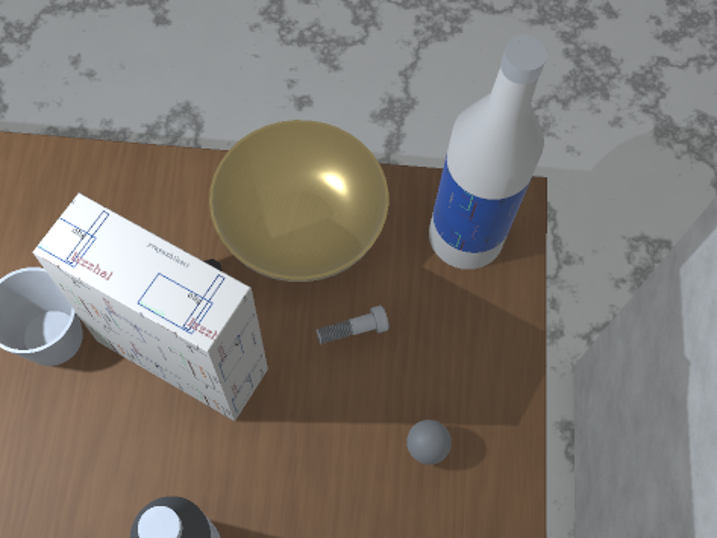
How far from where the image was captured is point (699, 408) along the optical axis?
983 millimetres

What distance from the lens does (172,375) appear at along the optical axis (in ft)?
2.677

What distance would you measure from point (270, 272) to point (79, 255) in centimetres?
22.9

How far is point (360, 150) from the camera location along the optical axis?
0.909 metres

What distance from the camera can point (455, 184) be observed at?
788mm

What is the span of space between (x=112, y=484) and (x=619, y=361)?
0.756 m

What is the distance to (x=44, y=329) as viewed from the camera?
87.4 cm

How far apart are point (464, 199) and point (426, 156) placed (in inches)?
36.62

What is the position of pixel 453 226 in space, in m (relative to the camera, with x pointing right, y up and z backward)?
(0.087, 0.039, -0.847)

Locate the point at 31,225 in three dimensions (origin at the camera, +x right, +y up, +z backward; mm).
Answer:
(-326, 44, -921)

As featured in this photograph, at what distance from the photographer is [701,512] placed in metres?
0.952

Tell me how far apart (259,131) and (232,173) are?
0.049 m

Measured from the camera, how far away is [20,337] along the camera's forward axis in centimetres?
86.3

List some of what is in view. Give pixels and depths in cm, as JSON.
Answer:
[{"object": "bowl", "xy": [299, 200], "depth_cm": 93.7}, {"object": "box", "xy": [156, 305], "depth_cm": 67.1}, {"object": "ball", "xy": [429, 441], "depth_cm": 80.8}]

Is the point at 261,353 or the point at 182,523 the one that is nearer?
the point at 182,523

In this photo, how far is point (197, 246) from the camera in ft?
3.011

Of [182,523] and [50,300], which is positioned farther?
[50,300]
